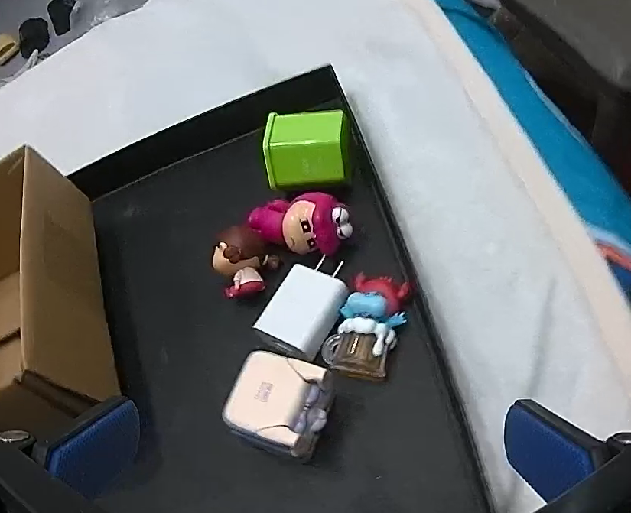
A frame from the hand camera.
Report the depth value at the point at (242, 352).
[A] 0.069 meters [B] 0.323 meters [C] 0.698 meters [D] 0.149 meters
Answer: B
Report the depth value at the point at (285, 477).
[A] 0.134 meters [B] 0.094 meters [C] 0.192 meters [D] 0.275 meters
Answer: D
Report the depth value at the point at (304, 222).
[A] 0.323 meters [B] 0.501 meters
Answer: A
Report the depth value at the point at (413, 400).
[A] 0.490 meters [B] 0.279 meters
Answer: B
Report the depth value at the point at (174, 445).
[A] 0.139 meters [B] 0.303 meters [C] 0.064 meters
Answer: B
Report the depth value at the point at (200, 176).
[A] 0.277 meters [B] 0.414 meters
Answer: B
